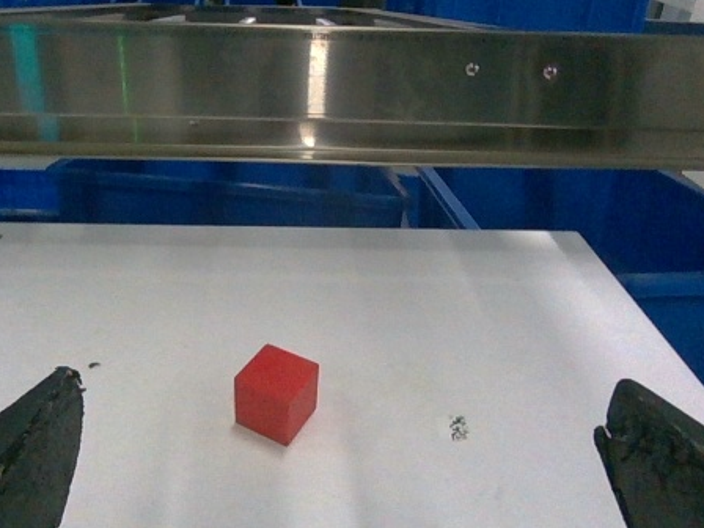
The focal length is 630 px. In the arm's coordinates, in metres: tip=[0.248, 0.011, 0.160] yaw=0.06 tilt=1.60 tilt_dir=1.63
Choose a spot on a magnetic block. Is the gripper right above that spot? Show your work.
Magnetic block: at (277, 395)
Going straight down, the gripper lands: below the picture
Offset right in the picture ≈ -0.012 m
Offset up in the picture ≈ 0.176 m
Picture right, in the arm's axes = (cos(yaw), sin(yaw)) = (cos(0.06), sin(0.06)) = (0.998, 0.060)
Picture up, in the arm's axes = (-sin(yaw), cos(yaw)) = (-0.060, 0.998)
Move = offset right × picture right + offset up × picture up = -0.012 × (0.998, 0.060) + 0.176 × (-0.060, 0.998) = (-0.023, 0.175) m
New position = tip + move = (0.248, 0.011) + (-0.023, 0.175) = (0.225, 0.186) m
Length of the move = √((-0.023)² + 0.175²) = 0.177 m
Lined up (within 0.02 m)? 0.177 ≥ 0.02, so no
